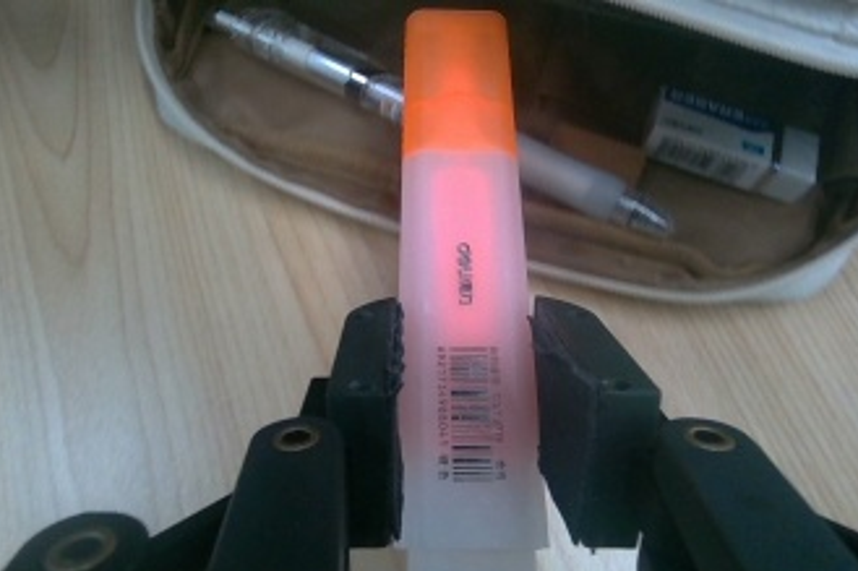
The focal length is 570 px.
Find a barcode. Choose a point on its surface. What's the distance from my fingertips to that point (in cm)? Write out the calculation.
Where the fingertips would meet: at (461, 345), depth ≈ 11.2 cm
Barcode: at (473, 462), depth ≈ 7.6 cm
Forward = object depth - fingertip depth = 7.6 - 11.2 = -3.6 cm
Right of the fingertips ≈ -0.1 cm
Down from the fingertips ≈ 1.4 cm
Distance = √(forward² + right² + down²) = √((-3.6)² + (-0.1)² + 1.4²) = 3.9 cm
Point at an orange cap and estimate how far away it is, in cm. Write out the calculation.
Pixel: (457, 113)
Edge pixels: (405, 82), (509, 82)
Apparent size = 509 - 405 = 104 px
True size ≈ 1.9 cm
Depth = focal length × true size / apparent size = 570 × 1.9 / 104 = 10.4 cm
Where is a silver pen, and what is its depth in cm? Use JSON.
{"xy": [280, 40], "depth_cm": 17.1}
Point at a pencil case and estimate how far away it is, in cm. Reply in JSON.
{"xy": [838, 69], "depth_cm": 9.9}
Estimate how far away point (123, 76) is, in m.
0.19
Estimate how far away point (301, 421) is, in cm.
7.0
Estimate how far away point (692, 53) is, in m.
0.16
